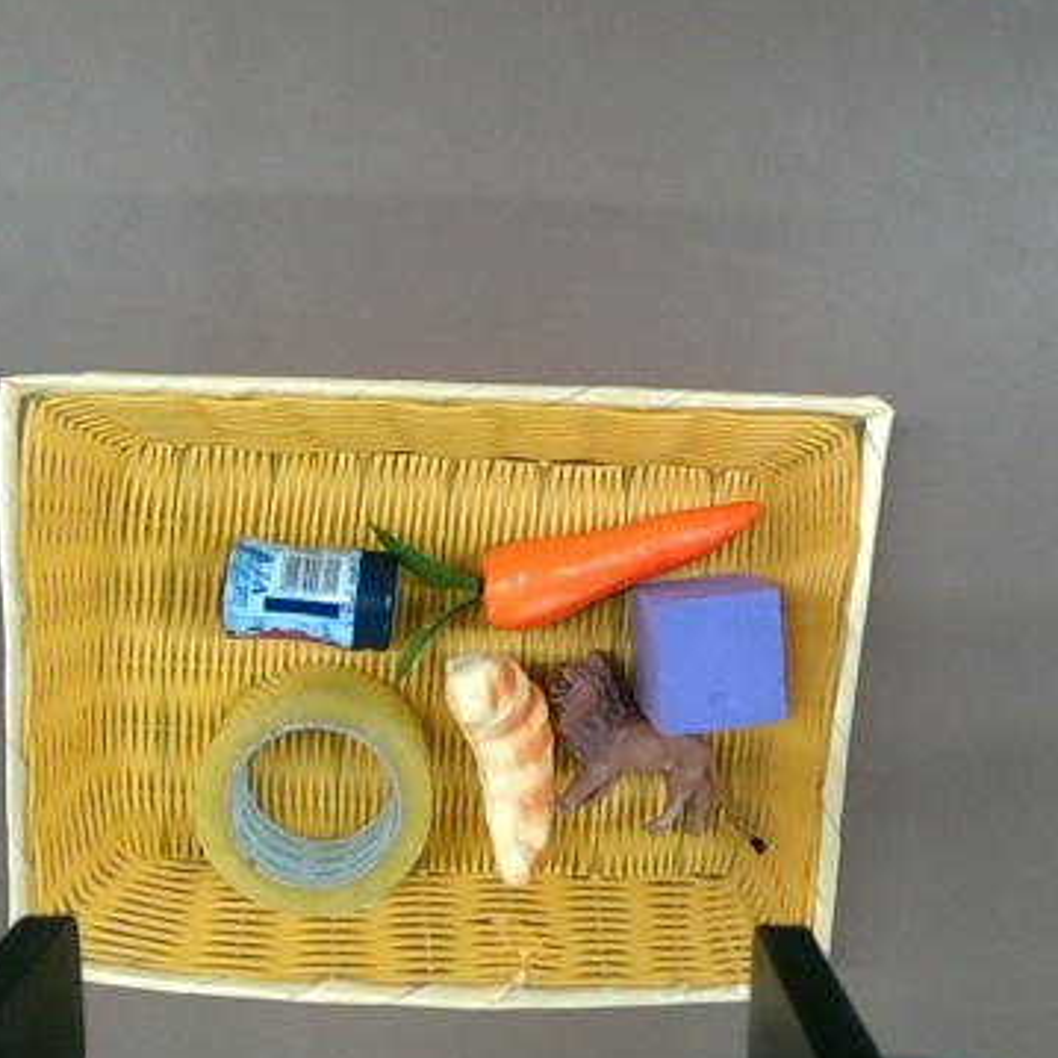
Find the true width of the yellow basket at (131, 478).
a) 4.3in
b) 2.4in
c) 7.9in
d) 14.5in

d

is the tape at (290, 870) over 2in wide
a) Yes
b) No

a

